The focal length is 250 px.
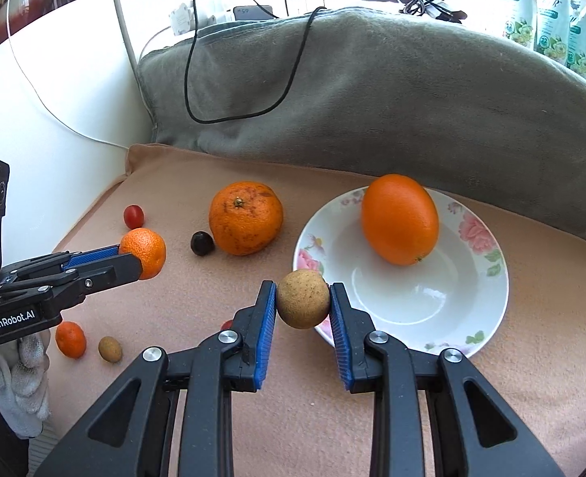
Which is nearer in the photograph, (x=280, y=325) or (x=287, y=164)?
(x=280, y=325)

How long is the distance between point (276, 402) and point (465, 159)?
263mm

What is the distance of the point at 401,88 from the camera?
6.59 inches

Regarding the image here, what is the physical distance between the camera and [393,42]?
0.144 m

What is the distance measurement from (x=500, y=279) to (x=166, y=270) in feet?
1.031

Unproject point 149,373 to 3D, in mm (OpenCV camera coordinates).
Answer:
(-43, 41, 58)

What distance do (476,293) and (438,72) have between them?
18.0 cm

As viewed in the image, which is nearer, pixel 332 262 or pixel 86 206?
pixel 332 262

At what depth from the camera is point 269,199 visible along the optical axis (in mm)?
222

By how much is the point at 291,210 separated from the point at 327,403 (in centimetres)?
19.1

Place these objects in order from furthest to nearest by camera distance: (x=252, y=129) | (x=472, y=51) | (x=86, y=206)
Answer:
(x=86, y=206), (x=252, y=129), (x=472, y=51)

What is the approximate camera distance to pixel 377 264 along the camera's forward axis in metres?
0.204

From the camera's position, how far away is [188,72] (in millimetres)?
252

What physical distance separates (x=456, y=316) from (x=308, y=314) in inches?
4.99

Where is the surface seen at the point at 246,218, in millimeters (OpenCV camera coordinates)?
(-39, -17, 209)

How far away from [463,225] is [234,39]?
0.975ft

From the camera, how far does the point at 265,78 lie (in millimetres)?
227

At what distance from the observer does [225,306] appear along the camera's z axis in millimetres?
206

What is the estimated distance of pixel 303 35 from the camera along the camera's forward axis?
0.178 metres

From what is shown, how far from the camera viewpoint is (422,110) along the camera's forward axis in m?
0.175

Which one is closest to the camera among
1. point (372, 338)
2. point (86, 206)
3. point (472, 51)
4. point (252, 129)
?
point (372, 338)

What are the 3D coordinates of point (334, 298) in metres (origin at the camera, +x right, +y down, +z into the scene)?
(0.018, 0.026, 0.106)

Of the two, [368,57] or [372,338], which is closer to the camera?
[372,338]
